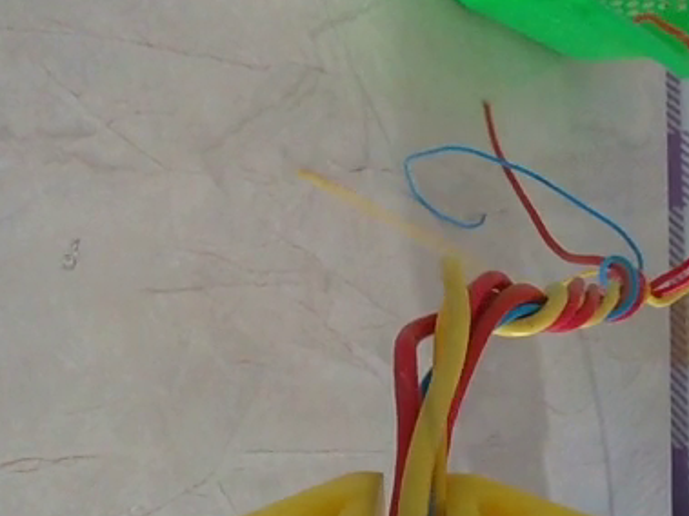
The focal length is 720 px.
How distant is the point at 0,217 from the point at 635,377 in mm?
530

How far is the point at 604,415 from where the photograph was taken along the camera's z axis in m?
0.559

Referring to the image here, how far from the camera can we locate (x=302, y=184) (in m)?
0.346

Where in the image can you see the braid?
(569, 300)

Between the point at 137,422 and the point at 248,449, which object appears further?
the point at 248,449

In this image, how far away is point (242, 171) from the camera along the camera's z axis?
1.053 feet

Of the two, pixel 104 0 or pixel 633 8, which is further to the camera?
pixel 633 8

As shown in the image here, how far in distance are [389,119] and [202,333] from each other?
166 millimetres

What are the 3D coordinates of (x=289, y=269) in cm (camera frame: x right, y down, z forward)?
(-2.5, 0.5, 33.7)

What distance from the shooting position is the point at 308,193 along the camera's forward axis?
348 millimetres

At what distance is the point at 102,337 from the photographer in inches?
10.67

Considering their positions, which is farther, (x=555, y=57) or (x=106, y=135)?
(x=555, y=57)

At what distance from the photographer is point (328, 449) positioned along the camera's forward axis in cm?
34.6

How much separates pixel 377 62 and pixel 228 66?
0.335ft

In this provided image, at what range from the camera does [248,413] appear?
31.5 centimetres

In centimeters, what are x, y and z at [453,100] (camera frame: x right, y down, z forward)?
(6.8, -9.8, 44.0)

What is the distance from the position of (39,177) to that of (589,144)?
1.465 ft

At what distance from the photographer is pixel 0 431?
244 millimetres
